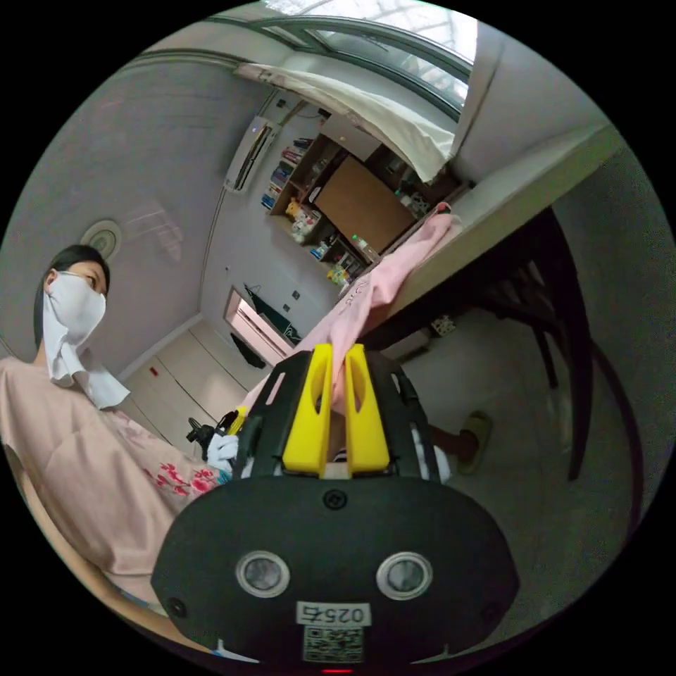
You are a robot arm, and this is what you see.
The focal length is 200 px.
Measured in 3D, the distance from point (217, 287) to point (353, 182) is 294 cm.
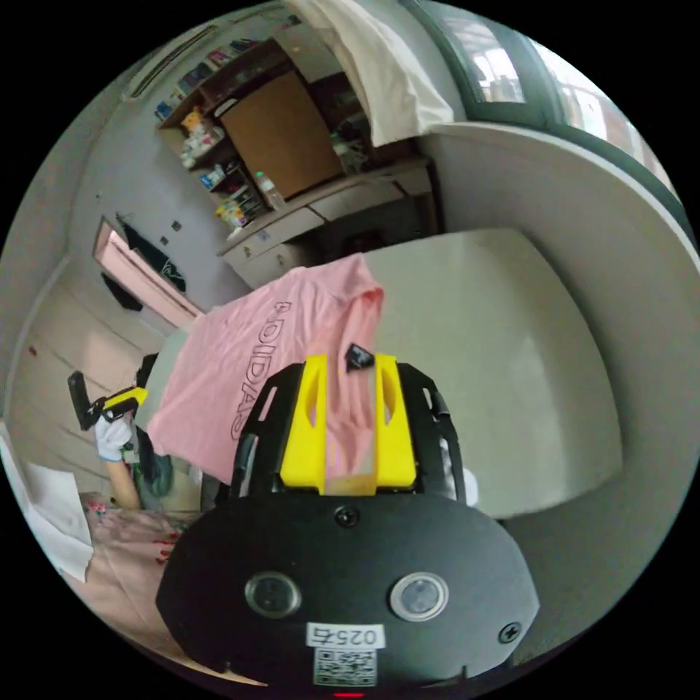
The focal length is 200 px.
Measured in 3D, the distance from point (496, 383) to point (464, 421) is 7 cm.
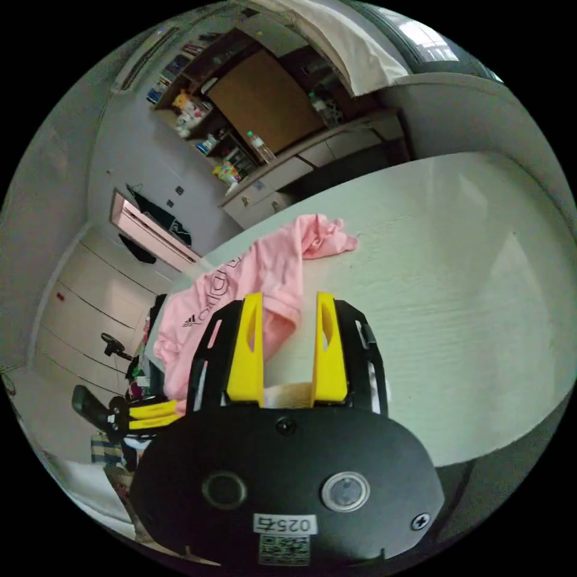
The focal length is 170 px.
Measured in 3D, the distance from point (235, 214) to point (178, 164) is 103 cm.
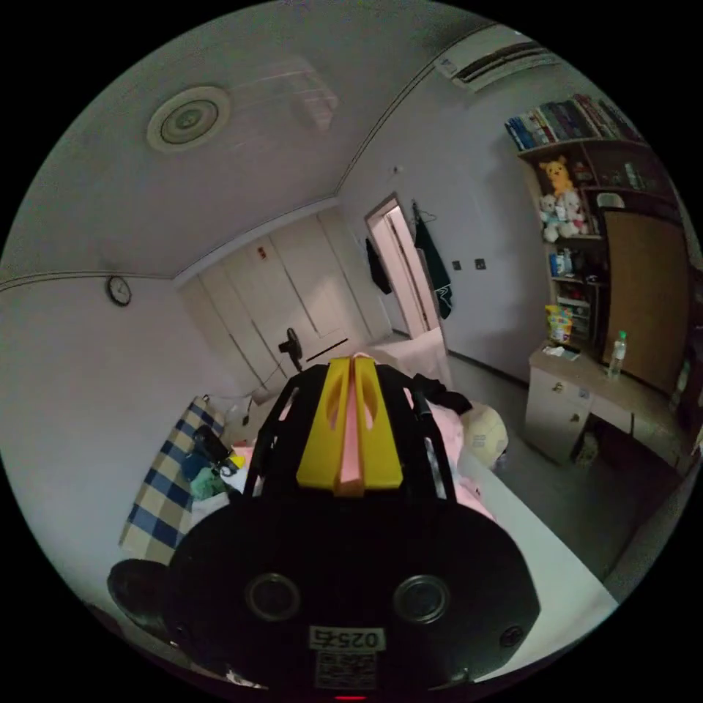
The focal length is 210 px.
Measured in 3D, the distance from point (324, 275) to point (266, 360) is 187 cm.
